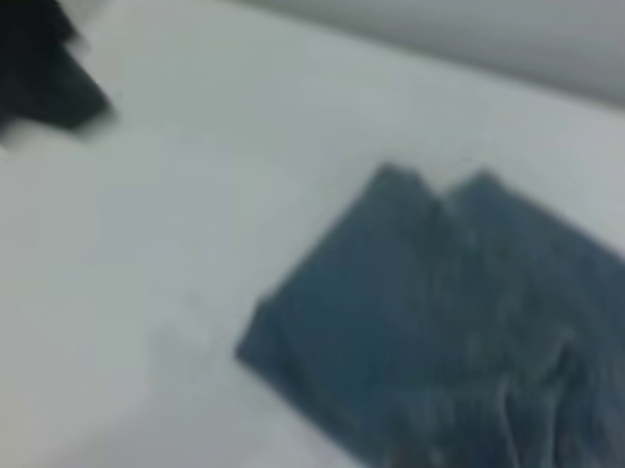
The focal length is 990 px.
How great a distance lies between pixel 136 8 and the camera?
100.8cm

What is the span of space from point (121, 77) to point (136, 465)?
40.4 centimetres

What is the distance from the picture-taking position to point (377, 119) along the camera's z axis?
0.864 m

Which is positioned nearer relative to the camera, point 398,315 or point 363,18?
point 398,315

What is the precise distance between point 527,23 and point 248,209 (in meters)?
0.290

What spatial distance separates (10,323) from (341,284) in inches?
11.00

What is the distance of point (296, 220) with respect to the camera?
2.667ft

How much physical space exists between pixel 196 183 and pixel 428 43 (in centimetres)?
26.6

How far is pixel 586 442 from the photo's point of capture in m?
0.619

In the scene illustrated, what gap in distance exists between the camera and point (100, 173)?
2.887ft

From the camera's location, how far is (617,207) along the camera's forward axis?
0.768 meters

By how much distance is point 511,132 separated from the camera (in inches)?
32.73

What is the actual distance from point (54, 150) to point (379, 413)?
0.426 m

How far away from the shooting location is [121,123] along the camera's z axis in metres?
0.914

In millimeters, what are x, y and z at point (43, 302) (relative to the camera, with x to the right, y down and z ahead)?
(-219, 56, 807)

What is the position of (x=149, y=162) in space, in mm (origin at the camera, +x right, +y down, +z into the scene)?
(-145, -64, 879)

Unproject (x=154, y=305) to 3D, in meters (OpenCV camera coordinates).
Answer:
(-0.126, 0.057, 0.786)

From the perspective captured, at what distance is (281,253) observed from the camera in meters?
0.797

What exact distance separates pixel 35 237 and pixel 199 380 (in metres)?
0.218
